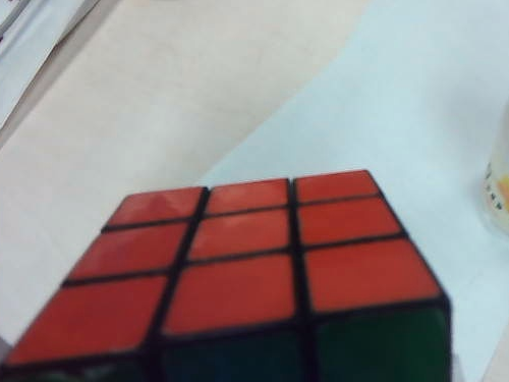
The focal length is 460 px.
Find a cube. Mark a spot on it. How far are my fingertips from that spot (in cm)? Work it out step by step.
Where the fingertips would meet: pixel (275, 373), depth ≈ 9.6 cm
Cube: pixel (270, 309), depth ≈ 6.6 cm
Forward = object depth − fingertip depth = 6.6 − 9.6 = -3.0 cm
Right of the fingertips ≈ 0.2 cm
Down from the fingertips ≈ -2.1 cm
Straight-line distance = √(forward² + right² + down²) = √((-3.0)² + 0.2² + (-2.1)²) = 3.7 cm
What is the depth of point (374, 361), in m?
0.067
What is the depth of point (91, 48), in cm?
47.4
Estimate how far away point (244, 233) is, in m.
0.089
